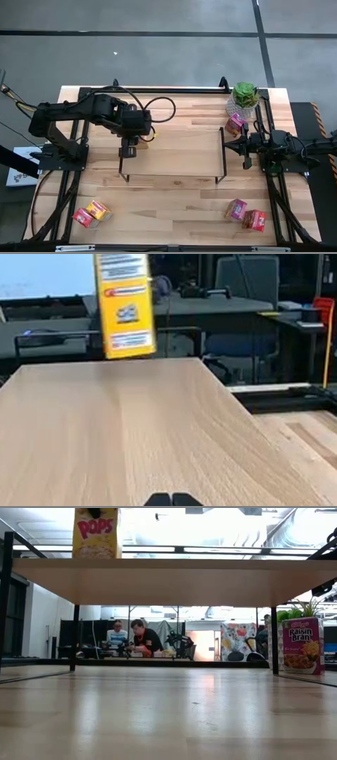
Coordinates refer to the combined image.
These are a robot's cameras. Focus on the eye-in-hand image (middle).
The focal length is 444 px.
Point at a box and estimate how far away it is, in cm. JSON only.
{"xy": [122, 276], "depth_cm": 36.8}
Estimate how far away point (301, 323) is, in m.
2.523
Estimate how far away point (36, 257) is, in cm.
316.2
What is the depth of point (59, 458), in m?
0.252
